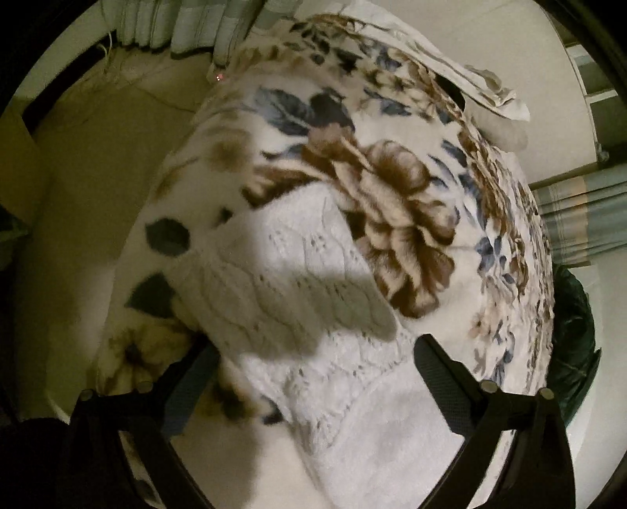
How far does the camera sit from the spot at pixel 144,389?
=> About 5.9 cm.
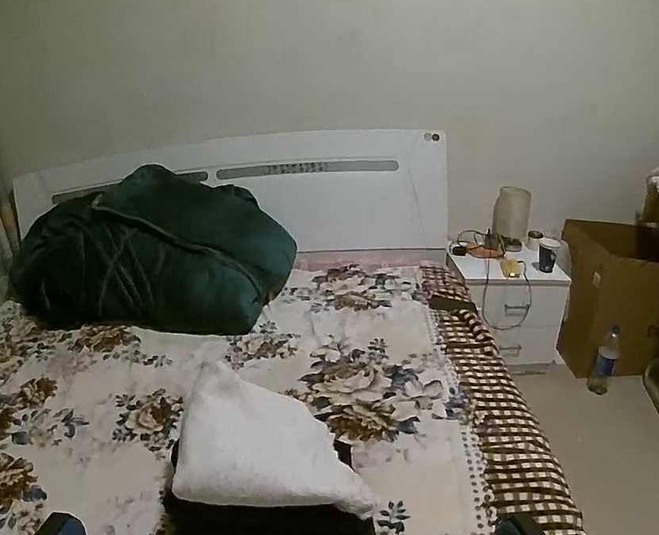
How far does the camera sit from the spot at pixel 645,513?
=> About 119.3 cm.
